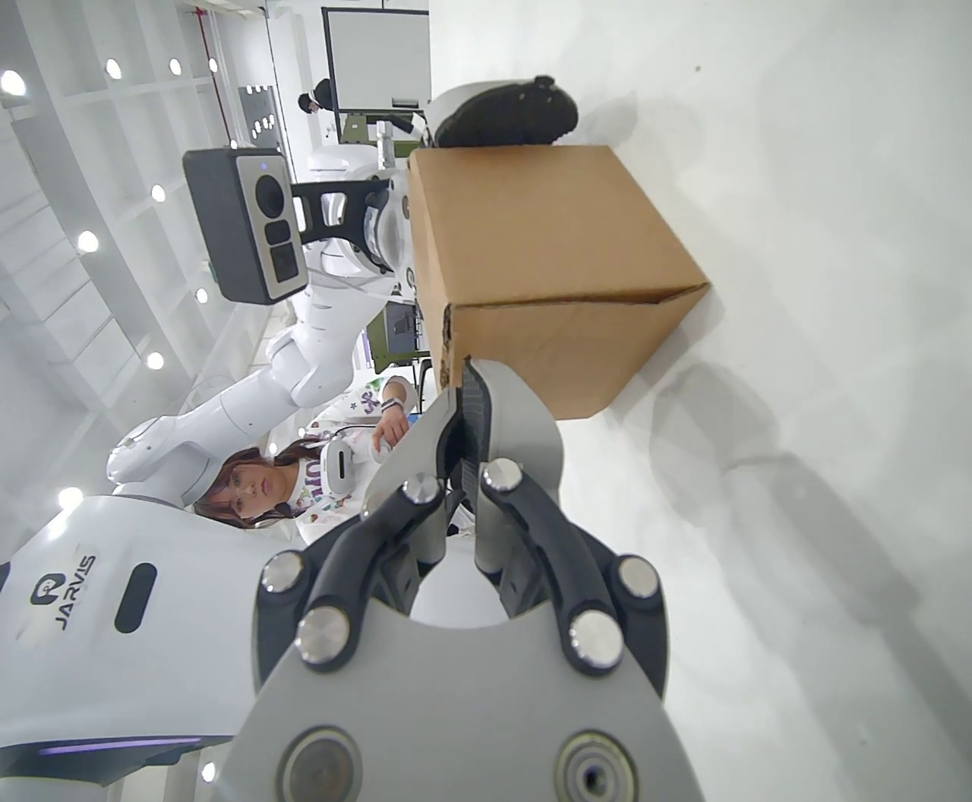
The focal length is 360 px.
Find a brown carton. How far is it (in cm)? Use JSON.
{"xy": [548, 266], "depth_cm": 10.6}
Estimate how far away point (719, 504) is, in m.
0.112
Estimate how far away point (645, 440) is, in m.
0.149
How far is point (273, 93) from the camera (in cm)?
485.9
